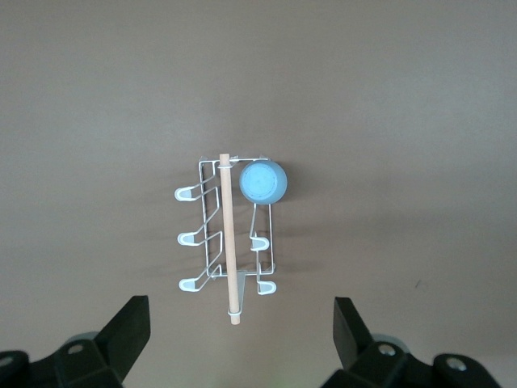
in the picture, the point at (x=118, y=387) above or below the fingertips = Below.
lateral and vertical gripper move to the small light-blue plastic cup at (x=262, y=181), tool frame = Right 0.01 metres, up 0.06 metres.
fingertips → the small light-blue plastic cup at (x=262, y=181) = 0.29 metres.
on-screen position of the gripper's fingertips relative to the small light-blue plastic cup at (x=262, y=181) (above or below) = Below.
